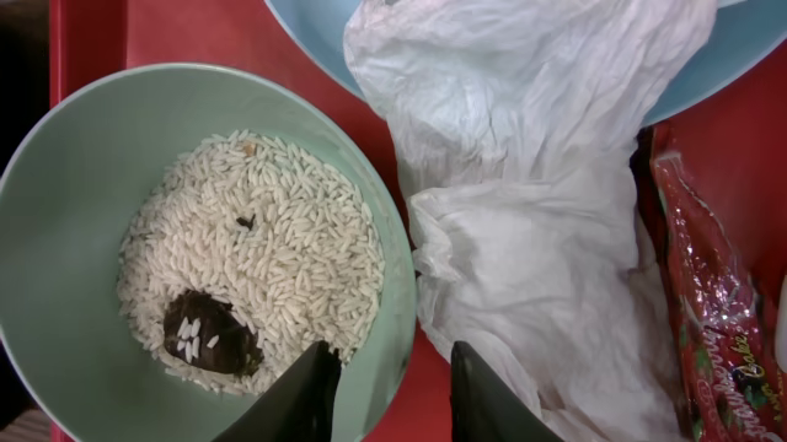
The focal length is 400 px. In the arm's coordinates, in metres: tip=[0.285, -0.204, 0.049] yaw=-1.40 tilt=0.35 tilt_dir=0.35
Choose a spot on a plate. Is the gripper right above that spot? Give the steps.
Plate: pixel (750, 30)
Spot straight below the gripper: (394, 334)
Offset right in the image: about 0.102 m
Offset up in the image: about 0.089 m
Image right, in the arm's axes = (cos(yaw), sin(yaw)) = (cos(-1.40), sin(-1.40)) = (0.170, -0.985)
Image up, in the arm's axes = (-sin(yaw), cos(yaw)) = (0.985, 0.170)
Move = offset right * image right + offset up * image up = 0.102 * (0.170, -0.985) + 0.089 * (0.985, 0.170) = (0.105, -0.085) m
Target = tip + move = (0.285, -0.204) + (0.105, -0.085) = (0.390, -0.289) m
Length of the move = sqrt(0.105^2 + (-0.085)^2) = 0.135 m
Lined up (within 0.02 m)? 0.135 >= 0.02, so no
